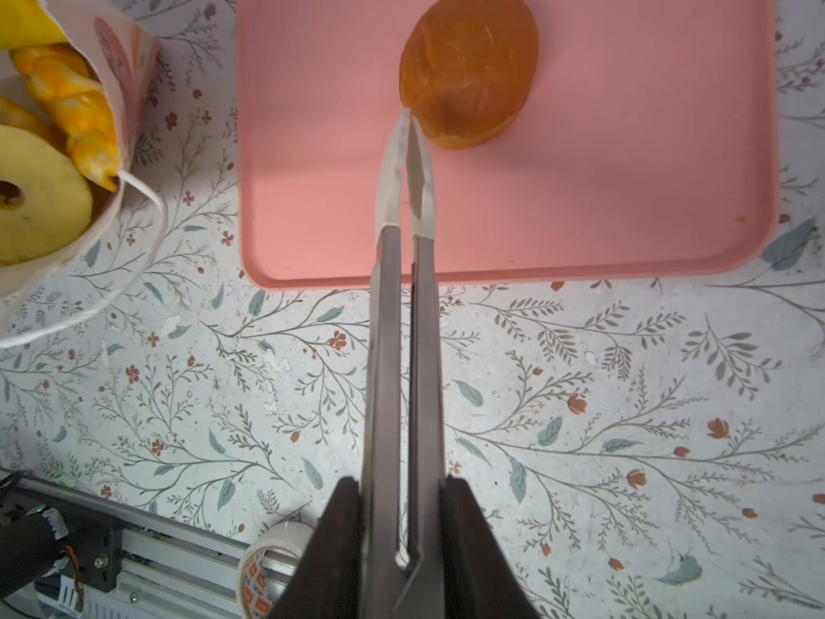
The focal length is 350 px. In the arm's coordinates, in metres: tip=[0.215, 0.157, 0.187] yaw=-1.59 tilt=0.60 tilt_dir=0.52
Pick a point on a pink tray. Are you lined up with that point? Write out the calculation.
Pink tray: pixel (625, 181)
Where the gripper would land if lowered straight down: (400, 498)
Gap right in the image ~ 0.100 m
Gap up in the image ~ 0.129 m
Image right, in the arm's axes = (cos(yaw), sin(yaw)) = (cos(-1.59), sin(-1.59)) = (-0.019, -1.000)
Image up, in the arm's axes = (-sin(yaw), cos(yaw)) = (1.000, -0.019)
Move = gap right * image right + gap up * image up = 0.100 * (-0.019, -1.000) + 0.129 * (1.000, -0.019) = (0.127, -0.102) m
New position = tip + move = (0.215, 0.157) + (0.127, -0.102) = (0.342, 0.055) m
Length of the move = sqrt(0.127**2 + (-0.102)**2) = 0.163 m
Lined up (within 0.02 m)? 0.163 >= 0.02, so no
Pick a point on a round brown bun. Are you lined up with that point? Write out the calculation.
Round brown bun: pixel (471, 50)
Where the gripper would land if lowered straight down: (400, 498)
Gap right in the image ~ 0.005 m
Gap up in the image ~ 0.199 m
Image right, in the arm's axes = (cos(yaw), sin(yaw)) = (cos(-1.59), sin(-1.59)) = (-0.019, -1.000)
Image up, in the arm's axes = (-sin(yaw), cos(yaw)) = (1.000, -0.019)
Move = gap right * image right + gap up * image up = 0.005 * (-0.019, -1.000) + 0.199 * (1.000, -0.019) = (0.199, -0.009) m
New position = tip + move = (0.215, 0.157) + (0.199, -0.009) = (0.414, 0.148) m
Length of the move = sqrt(0.199**2 + (-0.009)**2) = 0.199 m
Lined up (within 0.02 m)? 0.199 >= 0.02, so no
